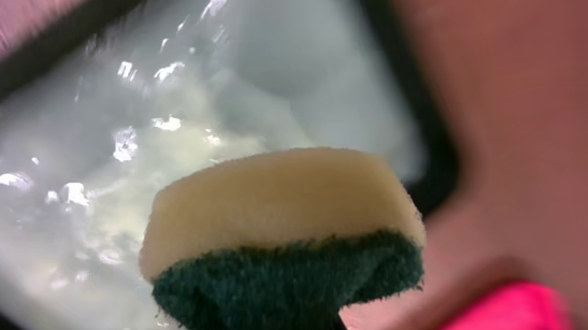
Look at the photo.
the point at 449,43 range from camera	22.7 centimeters.
lens-to-point at 350,256 distance	6.0 centimeters.
real distance the point at 445,41 to the point at 459,67	2.1 centimeters.
